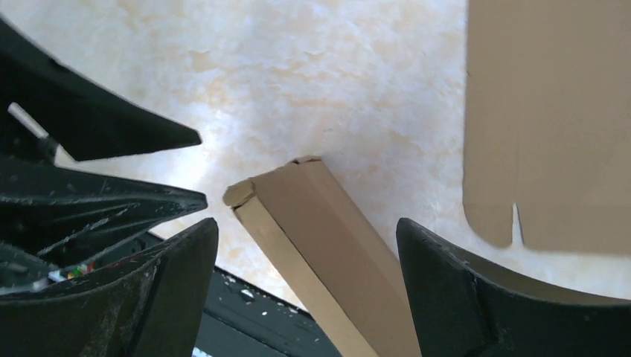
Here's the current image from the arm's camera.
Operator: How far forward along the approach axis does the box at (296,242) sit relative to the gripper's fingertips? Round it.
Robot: 0.03 metres
